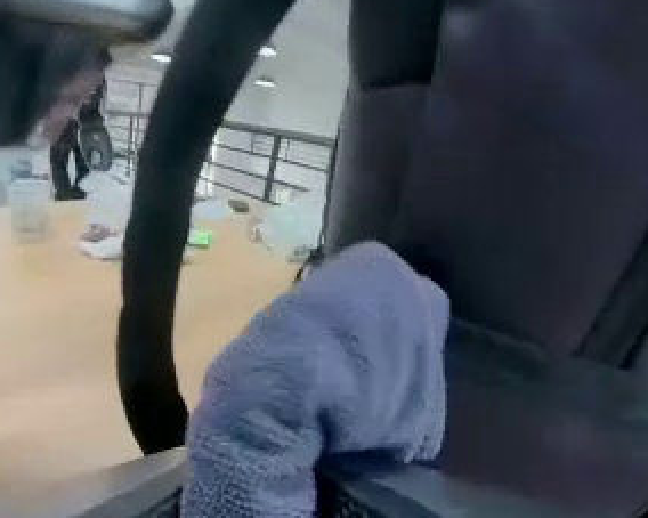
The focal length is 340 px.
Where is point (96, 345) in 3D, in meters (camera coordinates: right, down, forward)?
(-0.226, 0.087, 0.292)

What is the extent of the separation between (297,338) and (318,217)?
1.990 ft

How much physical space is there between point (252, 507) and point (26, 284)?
46.2 centimetres

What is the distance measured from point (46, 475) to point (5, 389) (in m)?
0.104

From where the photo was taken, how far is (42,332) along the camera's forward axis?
0.920 ft

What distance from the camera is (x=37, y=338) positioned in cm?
26.9

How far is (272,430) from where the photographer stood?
62mm

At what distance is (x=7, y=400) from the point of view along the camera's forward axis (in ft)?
0.640

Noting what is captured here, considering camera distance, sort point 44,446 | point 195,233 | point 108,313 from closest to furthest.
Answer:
point 44,446, point 108,313, point 195,233

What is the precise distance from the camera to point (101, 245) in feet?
1.513

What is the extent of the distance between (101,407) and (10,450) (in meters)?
0.079

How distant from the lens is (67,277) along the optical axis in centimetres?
38.2

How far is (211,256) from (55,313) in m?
0.285

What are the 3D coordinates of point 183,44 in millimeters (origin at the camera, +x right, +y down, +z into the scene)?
(-51, -84, 115)

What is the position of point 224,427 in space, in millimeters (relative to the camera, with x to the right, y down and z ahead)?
(-19, 33, 61)

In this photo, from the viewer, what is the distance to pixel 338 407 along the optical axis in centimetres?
6.9

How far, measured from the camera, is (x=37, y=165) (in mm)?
494

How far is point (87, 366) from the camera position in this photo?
10.37 inches

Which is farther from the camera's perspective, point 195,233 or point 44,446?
point 195,233

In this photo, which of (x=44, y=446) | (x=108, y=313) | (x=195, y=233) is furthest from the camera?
(x=195, y=233)

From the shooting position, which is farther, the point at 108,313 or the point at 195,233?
the point at 195,233

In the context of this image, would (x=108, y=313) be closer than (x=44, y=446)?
No

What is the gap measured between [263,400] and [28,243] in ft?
1.957
